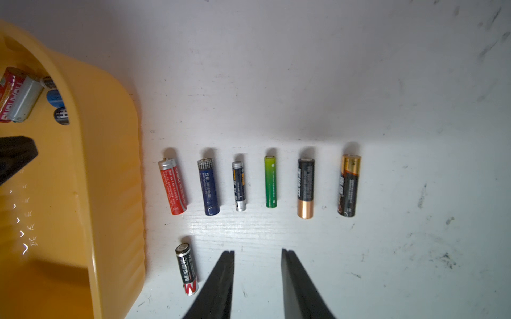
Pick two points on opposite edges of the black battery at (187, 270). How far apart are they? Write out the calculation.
Physical size ≈ 5.0 cm
Edge pixels: (181, 243), (193, 294)
Apparent size = √((193 − 181)² + (294 − 243)²) = 52 px
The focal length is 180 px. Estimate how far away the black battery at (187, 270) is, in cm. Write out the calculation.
Depth = focal length × physical size ÷ apparent size = 180 × 5.0 ÷ 52 = 17.3 cm
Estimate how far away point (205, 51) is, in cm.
14.4
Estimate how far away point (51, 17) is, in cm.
14.7
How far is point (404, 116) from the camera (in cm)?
14.3
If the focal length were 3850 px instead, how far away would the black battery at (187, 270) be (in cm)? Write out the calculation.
Depth = focal length × physical size ÷ apparent size = 3850 × 5.0 ÷ 52 = 370.2 cm
